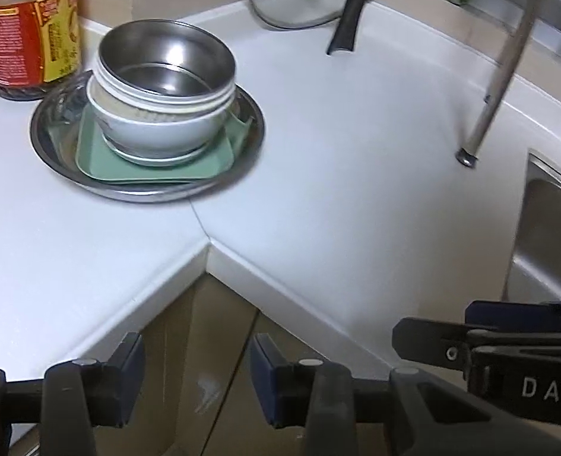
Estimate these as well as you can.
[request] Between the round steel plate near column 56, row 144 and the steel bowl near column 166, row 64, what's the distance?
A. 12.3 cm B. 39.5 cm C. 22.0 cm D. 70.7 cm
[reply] A
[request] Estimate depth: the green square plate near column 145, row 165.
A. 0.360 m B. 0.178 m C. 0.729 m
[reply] A
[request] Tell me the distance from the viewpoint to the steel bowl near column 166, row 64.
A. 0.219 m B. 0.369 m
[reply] B
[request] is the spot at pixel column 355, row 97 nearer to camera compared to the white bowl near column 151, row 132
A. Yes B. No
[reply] B
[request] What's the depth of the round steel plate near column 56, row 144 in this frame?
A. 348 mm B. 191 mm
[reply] A
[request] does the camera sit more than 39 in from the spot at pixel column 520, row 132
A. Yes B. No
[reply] B
